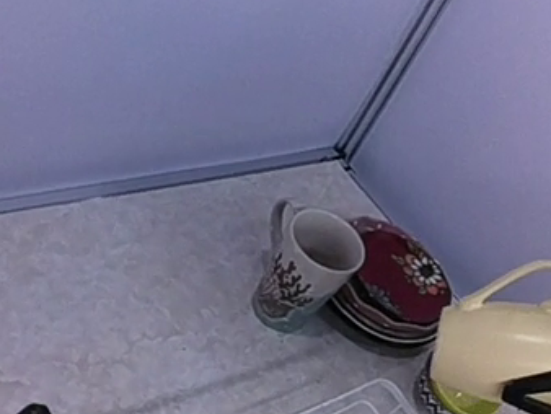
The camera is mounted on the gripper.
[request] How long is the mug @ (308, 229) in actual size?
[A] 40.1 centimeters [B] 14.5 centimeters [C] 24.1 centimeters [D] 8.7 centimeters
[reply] B
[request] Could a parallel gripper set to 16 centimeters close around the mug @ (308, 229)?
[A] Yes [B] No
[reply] A
